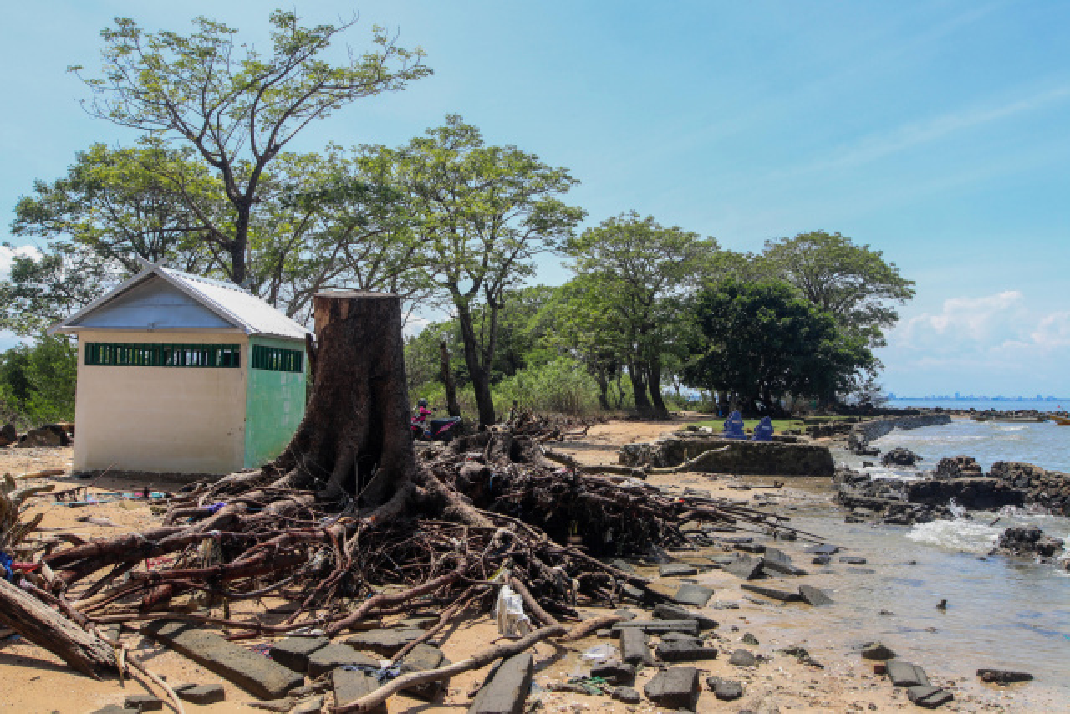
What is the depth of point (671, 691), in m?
4.758
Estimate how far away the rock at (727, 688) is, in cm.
499.6
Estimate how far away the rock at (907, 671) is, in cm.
541.6
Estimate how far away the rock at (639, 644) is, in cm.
548.4
